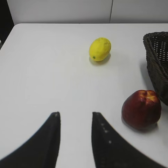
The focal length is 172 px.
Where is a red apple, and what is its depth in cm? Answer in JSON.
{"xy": [141, 109], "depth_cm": 31.7}
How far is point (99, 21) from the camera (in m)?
0.663
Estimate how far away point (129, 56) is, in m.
0.515
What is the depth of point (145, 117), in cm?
32.0
